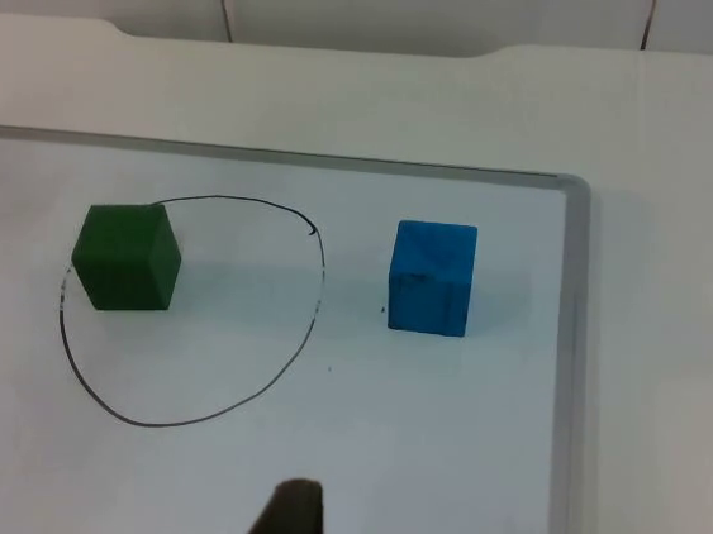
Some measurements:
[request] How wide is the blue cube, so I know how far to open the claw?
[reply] Just about 4.8 cm.
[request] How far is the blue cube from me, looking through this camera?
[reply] It's about 44.0 cm away.
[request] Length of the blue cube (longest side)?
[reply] Estimated 6.7 cm.
